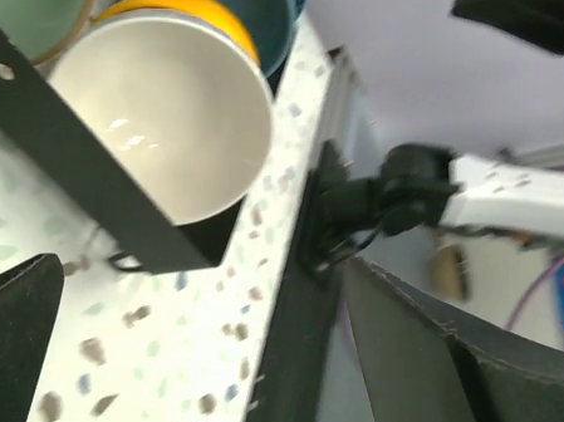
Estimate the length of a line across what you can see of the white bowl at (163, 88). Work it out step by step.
Actual span ≈ 11.1 cm
Edge pixels: (106, 21), (249, 185)
Span in the image = √((249 − 106)² + (185 − 21)²) = 218 px
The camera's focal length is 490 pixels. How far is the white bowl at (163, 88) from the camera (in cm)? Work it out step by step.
Distance = focal length × actual span ÷ span in the image = 490 × 11.1 ÷ 218 = 24.9 cm
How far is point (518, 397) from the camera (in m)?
0.062
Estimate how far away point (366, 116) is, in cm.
81.3
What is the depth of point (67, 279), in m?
0.285
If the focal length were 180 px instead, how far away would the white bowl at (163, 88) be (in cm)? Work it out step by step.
Distance = focal length × actual span ÷ span in the image = 180 × 11.1 ÷ 218 = 9.2 cm
